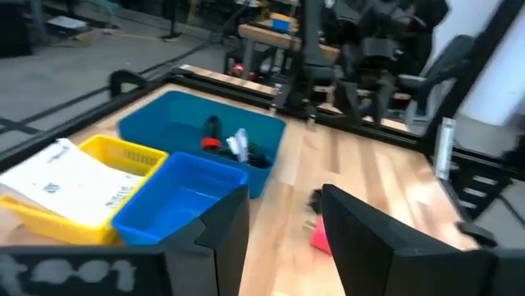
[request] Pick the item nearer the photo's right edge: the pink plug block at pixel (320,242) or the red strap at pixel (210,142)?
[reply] the pink plug block
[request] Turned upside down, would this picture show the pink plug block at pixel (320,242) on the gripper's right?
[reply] no
